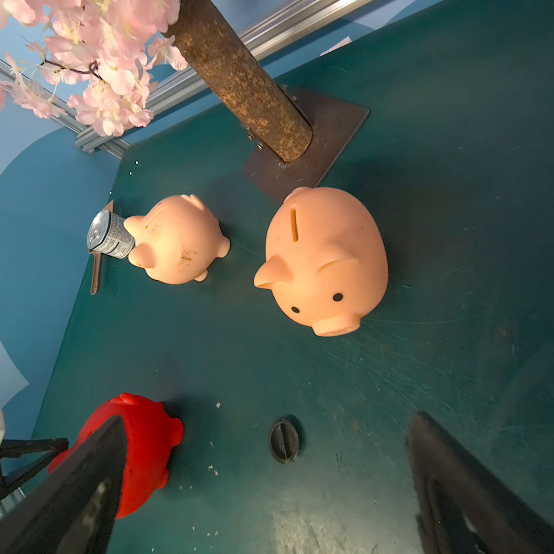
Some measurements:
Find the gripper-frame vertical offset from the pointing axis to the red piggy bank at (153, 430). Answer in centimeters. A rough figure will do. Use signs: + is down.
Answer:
23
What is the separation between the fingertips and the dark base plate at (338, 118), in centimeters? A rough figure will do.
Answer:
38
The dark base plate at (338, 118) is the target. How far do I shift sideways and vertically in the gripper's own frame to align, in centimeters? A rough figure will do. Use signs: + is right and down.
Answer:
[10, -6]
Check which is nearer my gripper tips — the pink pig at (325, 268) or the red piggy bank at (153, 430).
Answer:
pink pig
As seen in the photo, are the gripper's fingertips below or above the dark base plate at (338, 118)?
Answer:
below
